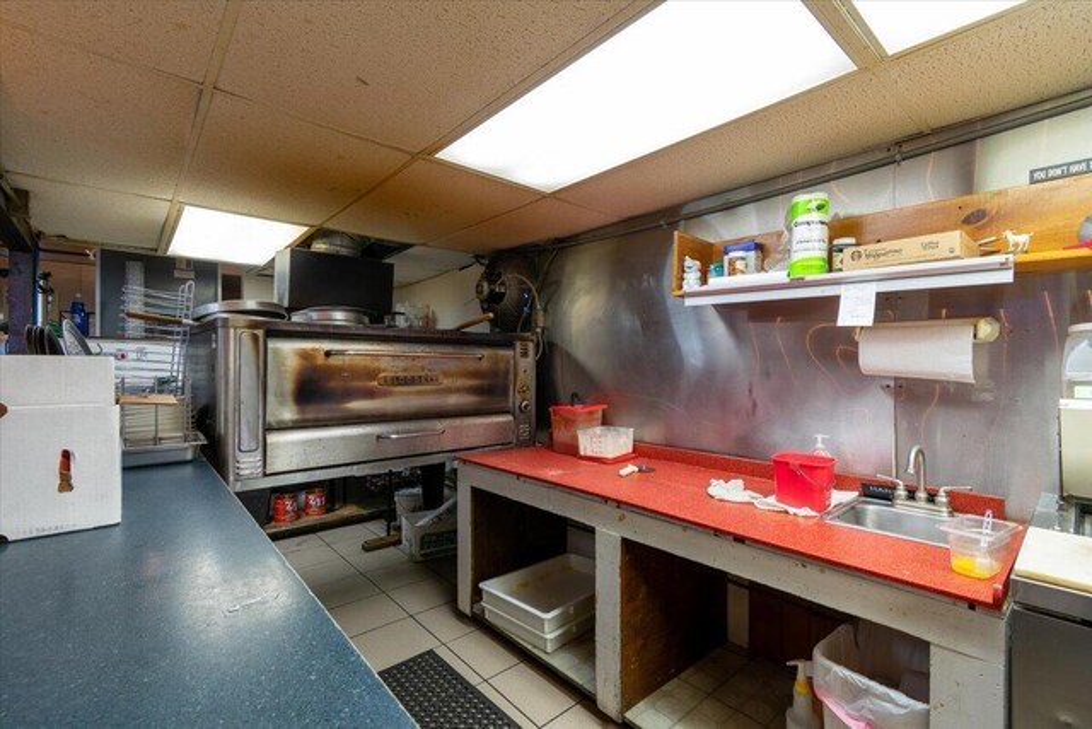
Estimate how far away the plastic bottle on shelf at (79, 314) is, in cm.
319.1
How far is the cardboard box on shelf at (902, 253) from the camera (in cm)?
144.3
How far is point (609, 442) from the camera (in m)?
2.51
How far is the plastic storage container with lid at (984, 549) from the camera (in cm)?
114.6
